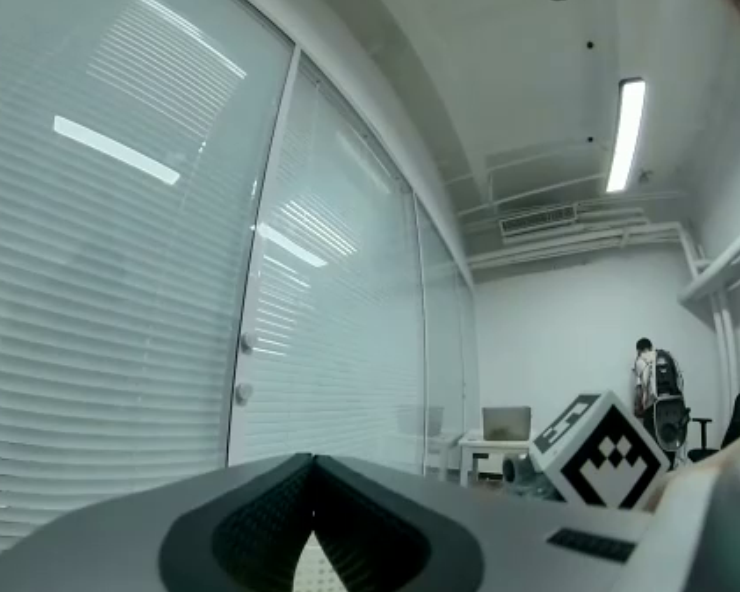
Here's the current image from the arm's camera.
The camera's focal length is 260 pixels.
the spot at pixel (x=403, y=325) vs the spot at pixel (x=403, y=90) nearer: the spot at pixel (x=403, y=325)
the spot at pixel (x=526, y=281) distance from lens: 11.4 ft
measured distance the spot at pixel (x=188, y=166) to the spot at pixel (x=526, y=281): 12.8 ft
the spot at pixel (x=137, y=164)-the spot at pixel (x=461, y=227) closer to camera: the spot at pixel (x=137, y=164)
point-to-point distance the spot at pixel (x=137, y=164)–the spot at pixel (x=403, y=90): 8.2 ft
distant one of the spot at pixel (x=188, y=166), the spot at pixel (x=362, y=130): the spot at pixel (x=362, y=130)
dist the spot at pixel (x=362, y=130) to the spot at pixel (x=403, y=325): 3.2 ft
